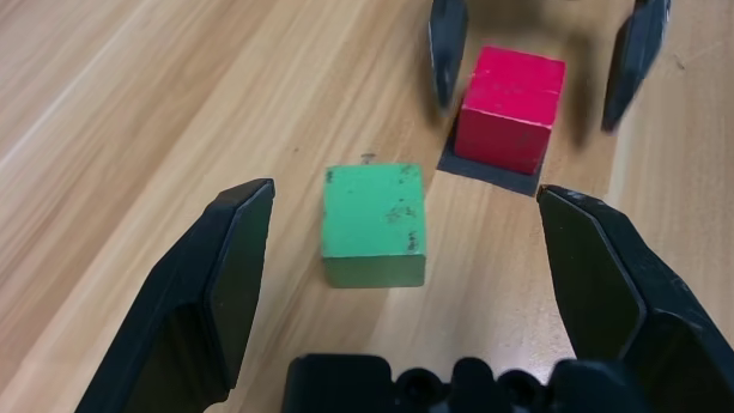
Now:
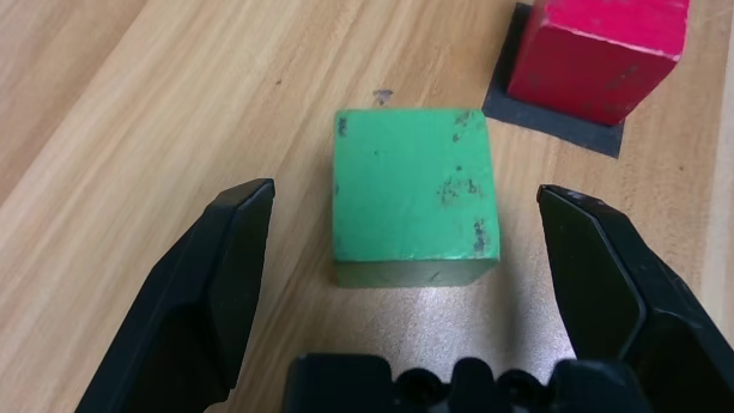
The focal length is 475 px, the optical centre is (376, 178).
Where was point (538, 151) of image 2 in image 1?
[476, 193]
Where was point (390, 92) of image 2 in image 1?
[373, 155]
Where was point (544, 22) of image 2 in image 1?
[463, 106]
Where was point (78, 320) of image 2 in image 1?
hidden
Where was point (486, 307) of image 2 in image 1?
[434, 300]
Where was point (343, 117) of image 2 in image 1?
[330, 171]
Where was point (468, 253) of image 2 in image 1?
[404, 251]
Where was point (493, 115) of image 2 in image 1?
[445, 169]
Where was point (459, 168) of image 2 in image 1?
[401, 200]
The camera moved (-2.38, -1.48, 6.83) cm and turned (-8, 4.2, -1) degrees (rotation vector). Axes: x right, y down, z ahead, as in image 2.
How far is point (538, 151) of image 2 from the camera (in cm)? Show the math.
Same point in image 1: (476, 193)
Lens distortion: small
Without the rotation = (476, 193) rotated by (8, -4.2, 1) degrees = (441, 128)
Disparity in x = 441 - 538 = -97 px
Pixels from centre = 441 - 376 = 65 px
Depth = (focal length × move right - pixels from centre × move ahead) / disparity = (475 × (-2.38) - 65 × 6.83) / (-97) = (-1130.5 - 443.95) / (-97) = -1574.45 / (-97) = 16.2 cm
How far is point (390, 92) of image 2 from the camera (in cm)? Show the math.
Same point in image 1: (373, 155)
Lens distortion: small
Without the rotation = (373, 155) rotated by (8, -4.2, 1) degrees = (339, 87)
Disparity in x = 339 - 390 = -51 px
Pixels from centre = 339 - 376 = -37 px
Depth = (focal length × move right - pixels from centre × move ahead) / disparity = (475 × (-2.38) - (-37) × 6.83) / (-51) = (-1130.5 - (-252.71)) / (-51) = -877.79 / (-51) = 17.2 cm
